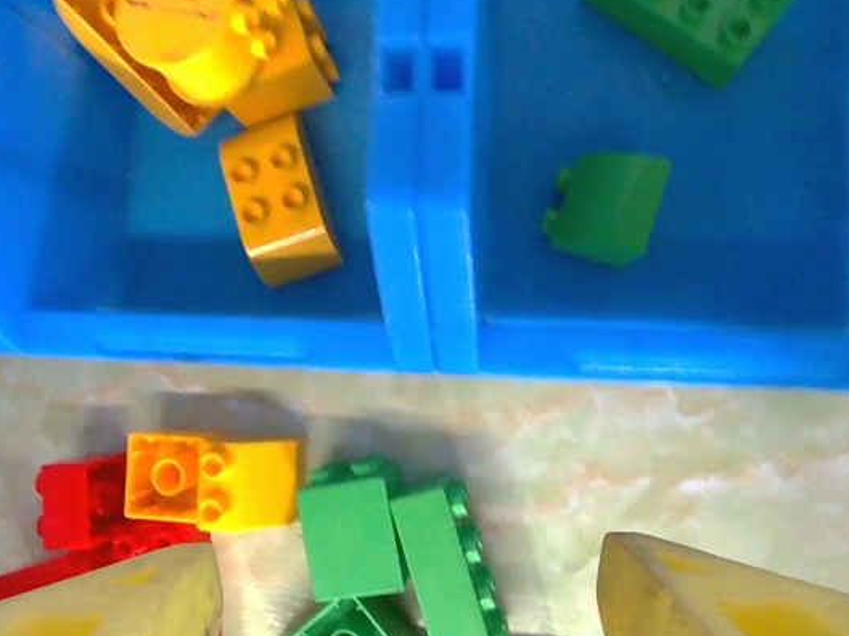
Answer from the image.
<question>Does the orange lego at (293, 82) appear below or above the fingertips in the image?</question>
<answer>In the image, the orange lego at (293, 82) is above the fingertips.</answer>
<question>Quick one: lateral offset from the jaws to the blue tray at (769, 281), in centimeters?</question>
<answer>13.1 cm to the right, approximately.</answer>
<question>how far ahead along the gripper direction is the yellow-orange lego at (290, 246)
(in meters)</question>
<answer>0.154 m forward.</answer>
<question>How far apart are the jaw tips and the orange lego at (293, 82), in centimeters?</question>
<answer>It's 19.1 cm.</answer>
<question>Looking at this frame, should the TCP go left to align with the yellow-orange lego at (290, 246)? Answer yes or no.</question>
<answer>yes</answer>
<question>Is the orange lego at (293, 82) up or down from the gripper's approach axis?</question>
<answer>Shift up.</answer>
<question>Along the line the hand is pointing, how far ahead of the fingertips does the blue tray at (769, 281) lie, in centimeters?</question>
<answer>Roughly 13.8 cm.</answer>
